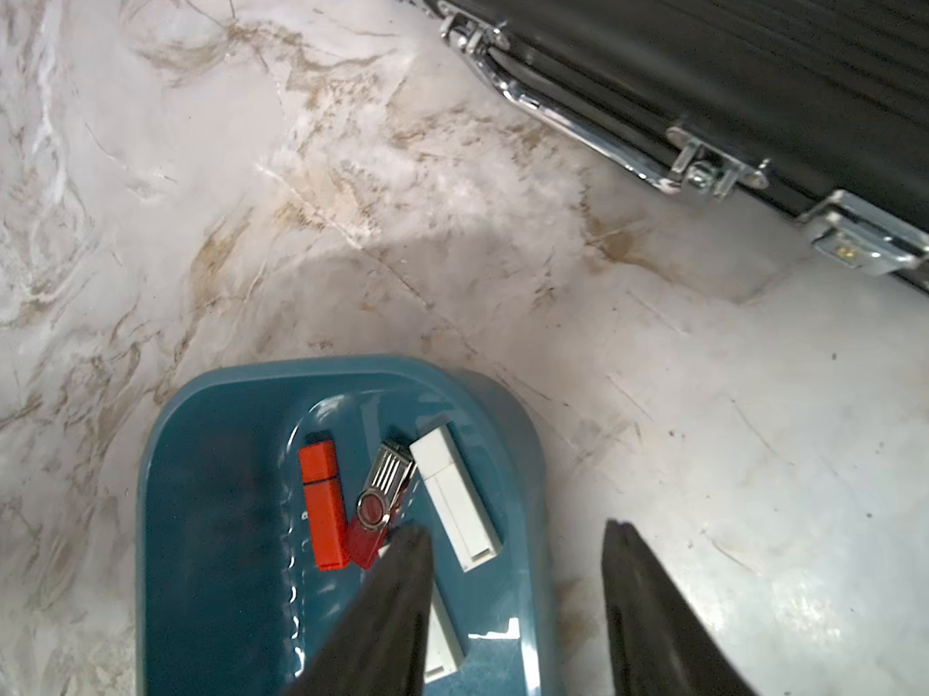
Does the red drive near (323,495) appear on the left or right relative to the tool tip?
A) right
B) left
B
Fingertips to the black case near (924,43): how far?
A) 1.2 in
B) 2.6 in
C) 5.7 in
C
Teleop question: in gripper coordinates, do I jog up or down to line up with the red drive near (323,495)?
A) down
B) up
A
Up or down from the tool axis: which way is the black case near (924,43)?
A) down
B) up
B
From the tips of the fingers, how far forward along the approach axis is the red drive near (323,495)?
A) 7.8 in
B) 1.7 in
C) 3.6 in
C
